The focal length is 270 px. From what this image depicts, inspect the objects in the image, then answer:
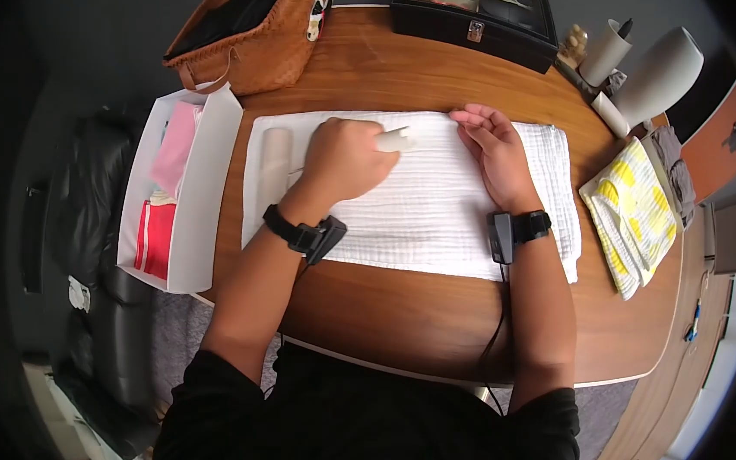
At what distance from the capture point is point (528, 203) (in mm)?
297

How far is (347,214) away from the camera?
0.391 meters

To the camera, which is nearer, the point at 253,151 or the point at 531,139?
the point at 531,139

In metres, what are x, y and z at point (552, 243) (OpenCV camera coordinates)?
(0.246, 0.021, 0.292)

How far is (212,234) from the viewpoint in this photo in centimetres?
42.3

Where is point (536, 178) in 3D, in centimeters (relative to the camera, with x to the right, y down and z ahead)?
(26.8, -7.7, 35.3)

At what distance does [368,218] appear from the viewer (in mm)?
387

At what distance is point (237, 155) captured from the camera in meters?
0.454

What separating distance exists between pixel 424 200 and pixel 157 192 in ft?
1.662

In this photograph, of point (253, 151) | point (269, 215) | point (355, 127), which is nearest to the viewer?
point (355, 127)

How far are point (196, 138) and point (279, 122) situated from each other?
0.492ft

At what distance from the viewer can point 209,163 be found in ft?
1.297

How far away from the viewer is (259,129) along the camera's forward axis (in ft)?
1.372

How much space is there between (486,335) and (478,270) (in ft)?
0.348

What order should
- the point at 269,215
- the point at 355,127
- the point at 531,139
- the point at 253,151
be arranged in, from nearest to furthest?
the point at 355,127, the point at 269,215, the point at 531,139, the point at 253,151

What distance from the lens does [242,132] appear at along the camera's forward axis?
1.516ft

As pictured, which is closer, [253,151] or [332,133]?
[332,133]

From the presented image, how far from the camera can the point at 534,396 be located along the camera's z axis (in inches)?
9.51

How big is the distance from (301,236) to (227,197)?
0.246 m

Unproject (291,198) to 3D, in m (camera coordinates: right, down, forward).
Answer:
(-0.091, -0.037, 0.303)

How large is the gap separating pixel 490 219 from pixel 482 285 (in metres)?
0.114

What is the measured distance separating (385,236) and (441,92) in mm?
266

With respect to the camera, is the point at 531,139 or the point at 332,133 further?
the point at 531,139
